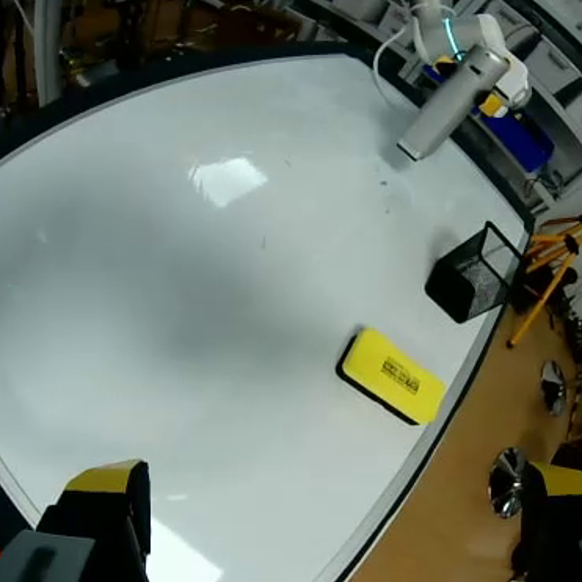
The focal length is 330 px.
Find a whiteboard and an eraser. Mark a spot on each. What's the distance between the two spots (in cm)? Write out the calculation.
Whiteboard: pixel (141, 289), depth ≈ 25.2 cm
Eraser: pixel (394, 377), depth ≈ 30.7 cm
Offset in the image plane ≈ 23.8 cm
Depth offset = 30.7 - 25.2 = 5.5 cm
Straight-line distance = sqrt(offset in the image plane^2 + depth offset^2) = sqrt(23.8^2 + 5.5^2) = 24.4 cm
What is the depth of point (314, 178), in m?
0.384
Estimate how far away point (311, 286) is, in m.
0.330
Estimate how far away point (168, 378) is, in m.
0.241
